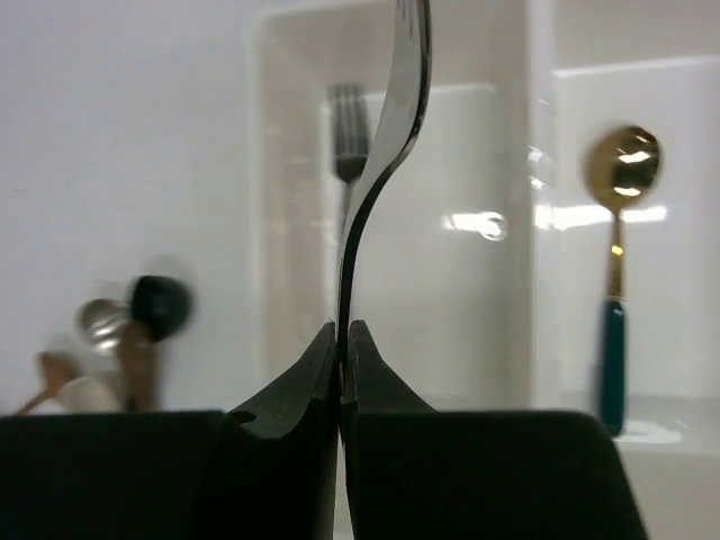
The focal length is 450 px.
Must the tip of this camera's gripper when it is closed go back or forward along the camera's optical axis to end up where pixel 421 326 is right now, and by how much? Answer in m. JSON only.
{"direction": "forward", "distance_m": 0.143}

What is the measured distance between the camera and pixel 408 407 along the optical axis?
7.8 centimetres

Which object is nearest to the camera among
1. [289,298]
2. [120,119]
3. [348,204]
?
[289,298]

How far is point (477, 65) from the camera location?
264 millimetres

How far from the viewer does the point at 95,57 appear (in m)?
0.351

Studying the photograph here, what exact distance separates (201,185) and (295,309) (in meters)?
0.137

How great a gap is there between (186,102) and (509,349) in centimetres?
29.1

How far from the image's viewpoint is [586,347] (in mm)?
269

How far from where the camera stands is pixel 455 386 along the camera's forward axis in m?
0.287

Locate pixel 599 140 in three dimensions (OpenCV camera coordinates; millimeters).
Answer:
(143, -81, 267)

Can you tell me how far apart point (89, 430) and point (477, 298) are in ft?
0.875

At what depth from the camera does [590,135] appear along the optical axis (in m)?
0.269

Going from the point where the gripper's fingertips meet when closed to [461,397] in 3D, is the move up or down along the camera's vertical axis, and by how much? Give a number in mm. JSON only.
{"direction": "down", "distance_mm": 61}

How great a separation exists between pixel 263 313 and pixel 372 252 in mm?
98

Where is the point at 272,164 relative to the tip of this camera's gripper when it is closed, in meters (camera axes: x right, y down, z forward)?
(-0.043, -0.077, 0.089)

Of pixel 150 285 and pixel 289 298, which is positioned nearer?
pixel 289 298

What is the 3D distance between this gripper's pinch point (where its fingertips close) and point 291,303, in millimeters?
116

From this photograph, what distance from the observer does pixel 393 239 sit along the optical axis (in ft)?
0.970

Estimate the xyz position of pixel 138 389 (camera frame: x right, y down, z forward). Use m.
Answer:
(-0.159, 0.083, 0.315)

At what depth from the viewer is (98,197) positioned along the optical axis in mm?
351

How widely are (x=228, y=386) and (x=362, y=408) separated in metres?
0.276

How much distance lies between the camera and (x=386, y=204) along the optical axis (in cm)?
29.6

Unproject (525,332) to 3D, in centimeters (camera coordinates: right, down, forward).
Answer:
(7.2, 2.6, 19.6)

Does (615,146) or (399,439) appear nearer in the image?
(399,439)

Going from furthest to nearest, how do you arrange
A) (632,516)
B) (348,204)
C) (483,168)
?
(348,204), (483,168), (632,516)

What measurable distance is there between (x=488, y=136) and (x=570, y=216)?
0.071m

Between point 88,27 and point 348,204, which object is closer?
point 348,204
